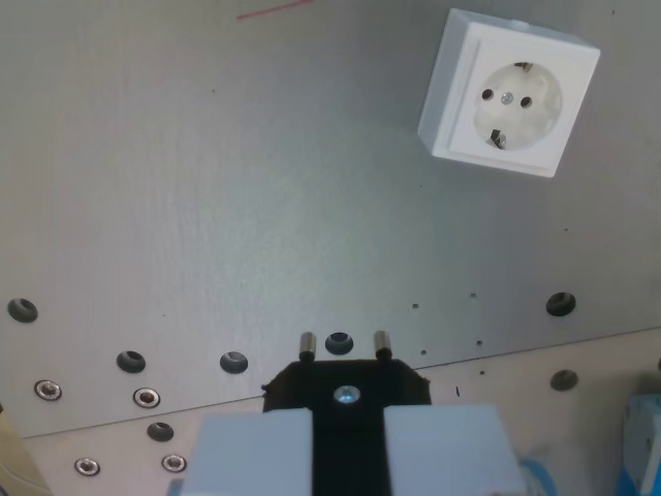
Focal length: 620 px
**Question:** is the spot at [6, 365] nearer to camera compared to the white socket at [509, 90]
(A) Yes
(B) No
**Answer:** B

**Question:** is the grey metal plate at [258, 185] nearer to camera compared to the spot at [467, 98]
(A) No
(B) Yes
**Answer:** A

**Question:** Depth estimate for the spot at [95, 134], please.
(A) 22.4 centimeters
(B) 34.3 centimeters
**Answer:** B

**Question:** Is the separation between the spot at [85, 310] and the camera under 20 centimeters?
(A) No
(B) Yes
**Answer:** A

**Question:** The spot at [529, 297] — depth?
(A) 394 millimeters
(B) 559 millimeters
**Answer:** A

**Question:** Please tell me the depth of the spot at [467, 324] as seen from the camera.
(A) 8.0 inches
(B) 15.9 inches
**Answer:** B

